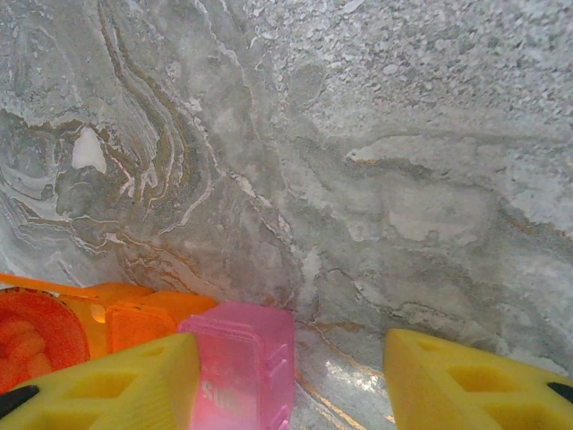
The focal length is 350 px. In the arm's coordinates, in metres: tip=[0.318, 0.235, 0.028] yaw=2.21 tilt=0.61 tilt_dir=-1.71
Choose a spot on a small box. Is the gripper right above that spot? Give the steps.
Small box: pixel (242, 367)
Going straight down, the gripper lands at: (291, 347)
Gap right in the image ≈ -0.010 m
Gap up in the image ≈ -0.003 m
Image right, in the arm's axes = (cos(yaw), sin(yaw)) = (cos(2.21), sin(2.21)) = (-0.597, 0.803)
Image up, in the arm's axes = (-sin(yaw), cos(yaw)) = (-0.803, -0.597)
Move = gap right · image right + gap up · image up = -0.010 · (-0.597, 0.803) + (-0.003) · (-0.803, -0.597) = (0.008, -0.006) m
New position = tip + move = (0.318, 0.235) + (0.008, -0.006) = (0.326, 0.229) m
Length of the move = √(0.008² + (-0.006)²) = 0.010 m
Lined up (within 0.02 m)? 0.010 < 0.02, so yes
